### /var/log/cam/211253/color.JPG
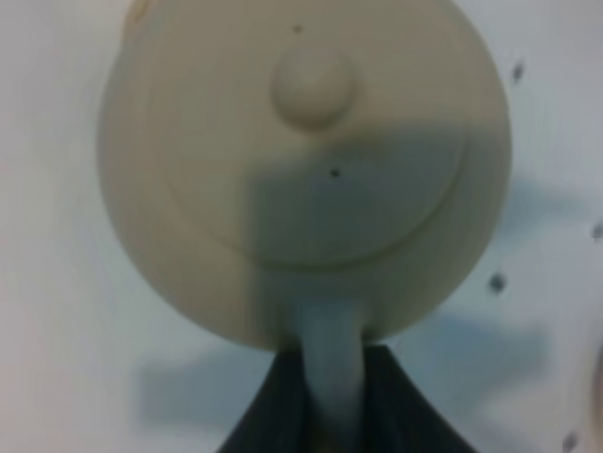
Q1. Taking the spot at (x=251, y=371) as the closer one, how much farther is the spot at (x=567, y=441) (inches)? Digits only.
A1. 2.1

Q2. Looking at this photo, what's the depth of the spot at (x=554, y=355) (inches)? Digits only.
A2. 13.0

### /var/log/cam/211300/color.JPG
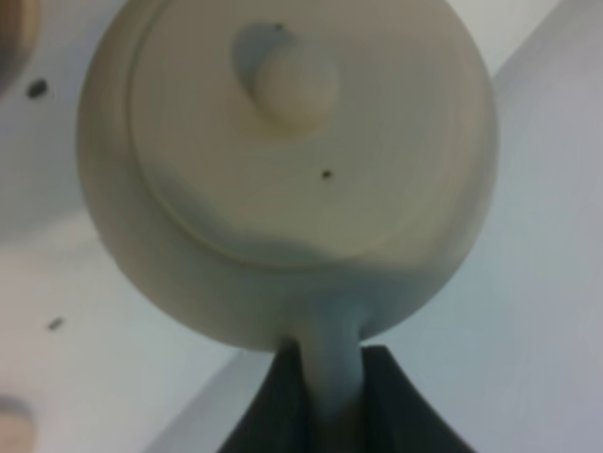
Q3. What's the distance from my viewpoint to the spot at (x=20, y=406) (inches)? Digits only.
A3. 12.0

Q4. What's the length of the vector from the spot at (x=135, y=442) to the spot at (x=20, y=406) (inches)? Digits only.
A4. 6.1

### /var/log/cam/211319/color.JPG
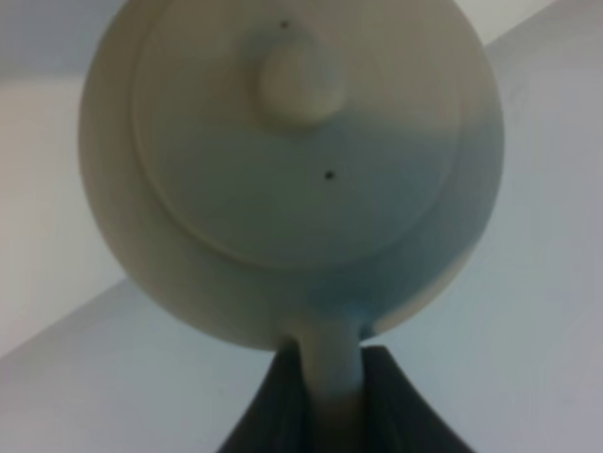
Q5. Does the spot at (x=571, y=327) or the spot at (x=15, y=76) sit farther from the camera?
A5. spot at (x=571, y=327)

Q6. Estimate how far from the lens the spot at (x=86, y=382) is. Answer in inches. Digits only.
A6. 16.7

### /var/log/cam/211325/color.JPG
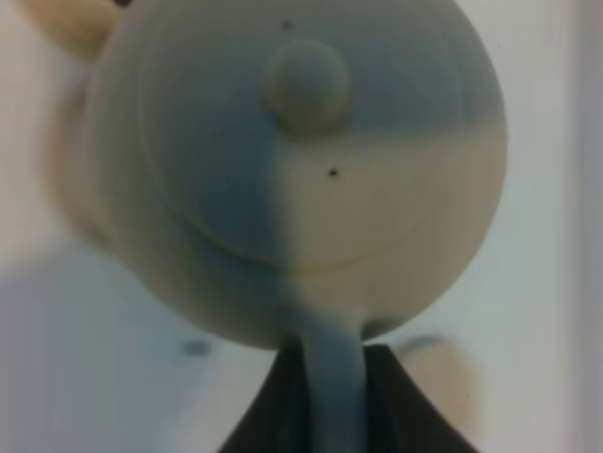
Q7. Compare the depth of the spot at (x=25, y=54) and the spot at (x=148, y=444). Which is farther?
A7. spot at (x=148, y=444)

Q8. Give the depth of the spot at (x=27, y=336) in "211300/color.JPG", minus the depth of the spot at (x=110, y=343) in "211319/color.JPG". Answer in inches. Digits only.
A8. -6.1

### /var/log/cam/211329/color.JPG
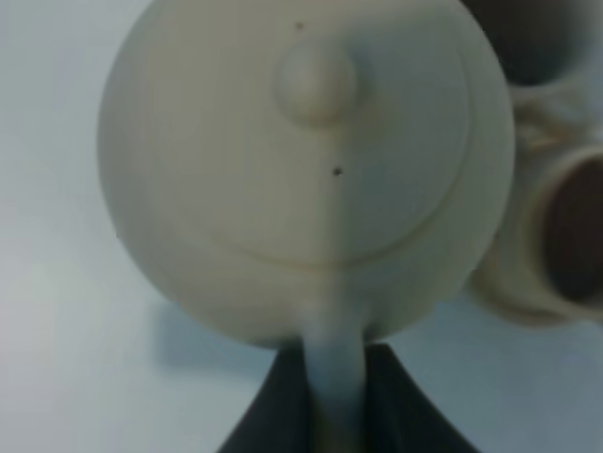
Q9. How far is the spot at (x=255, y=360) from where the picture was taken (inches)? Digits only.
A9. 9.0

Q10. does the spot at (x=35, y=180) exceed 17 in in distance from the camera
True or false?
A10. False.

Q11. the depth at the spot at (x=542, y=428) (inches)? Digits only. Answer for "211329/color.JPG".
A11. 9.6

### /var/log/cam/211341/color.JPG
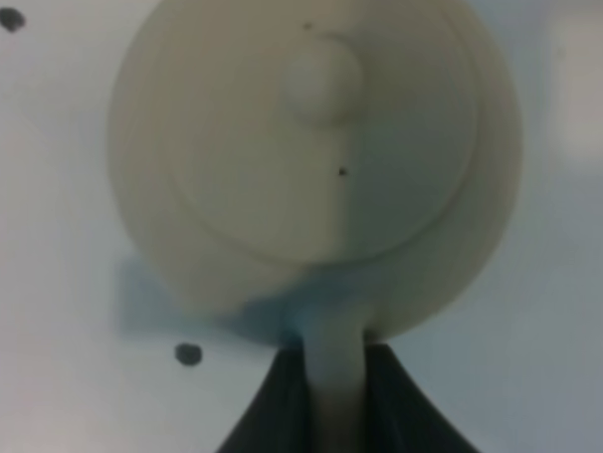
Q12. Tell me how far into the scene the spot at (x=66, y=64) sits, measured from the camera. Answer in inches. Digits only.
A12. 7.3

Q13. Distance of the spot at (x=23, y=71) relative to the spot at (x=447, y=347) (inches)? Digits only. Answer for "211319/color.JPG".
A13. 14.3

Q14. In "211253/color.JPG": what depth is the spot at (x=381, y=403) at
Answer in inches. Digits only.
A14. 3.7

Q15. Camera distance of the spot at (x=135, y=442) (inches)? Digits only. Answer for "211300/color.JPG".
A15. 17.5

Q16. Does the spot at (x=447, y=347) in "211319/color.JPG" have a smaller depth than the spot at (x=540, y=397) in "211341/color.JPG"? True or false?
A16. False.

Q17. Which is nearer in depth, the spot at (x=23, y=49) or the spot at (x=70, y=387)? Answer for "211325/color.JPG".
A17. spot at (x=23, y=49)

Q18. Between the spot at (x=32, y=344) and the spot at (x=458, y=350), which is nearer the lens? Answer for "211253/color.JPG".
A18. spot at (x=32, y=344)

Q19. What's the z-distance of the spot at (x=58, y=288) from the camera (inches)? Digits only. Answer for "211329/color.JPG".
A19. 8.5

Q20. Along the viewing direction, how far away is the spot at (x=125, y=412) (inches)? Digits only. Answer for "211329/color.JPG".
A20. 8.7

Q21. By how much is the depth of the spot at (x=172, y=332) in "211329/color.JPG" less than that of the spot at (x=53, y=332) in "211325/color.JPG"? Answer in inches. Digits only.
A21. 1.3

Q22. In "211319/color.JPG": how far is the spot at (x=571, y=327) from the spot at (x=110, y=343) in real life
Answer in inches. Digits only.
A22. 13.5

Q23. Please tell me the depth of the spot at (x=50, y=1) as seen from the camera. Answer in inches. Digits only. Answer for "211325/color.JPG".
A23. 8.6

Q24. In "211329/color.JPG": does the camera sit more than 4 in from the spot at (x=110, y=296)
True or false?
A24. True.

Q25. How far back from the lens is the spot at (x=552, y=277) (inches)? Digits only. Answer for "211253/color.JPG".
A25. 13.2

